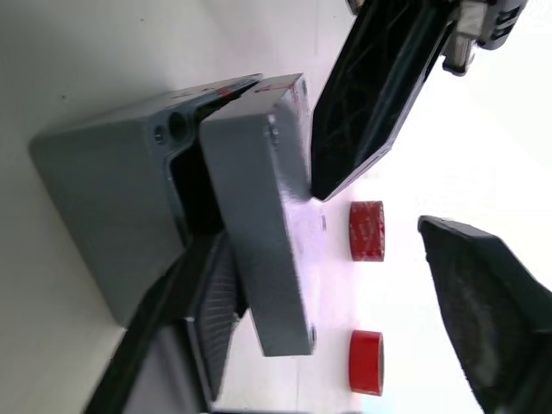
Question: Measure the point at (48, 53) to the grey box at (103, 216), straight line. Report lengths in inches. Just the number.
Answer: 1.8

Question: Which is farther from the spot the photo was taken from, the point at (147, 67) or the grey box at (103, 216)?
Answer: point at (147, 67)

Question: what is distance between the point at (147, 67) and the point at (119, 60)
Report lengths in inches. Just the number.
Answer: 0.5

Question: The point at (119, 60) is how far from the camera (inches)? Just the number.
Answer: 4.3

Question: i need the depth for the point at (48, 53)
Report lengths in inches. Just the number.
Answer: 3.5

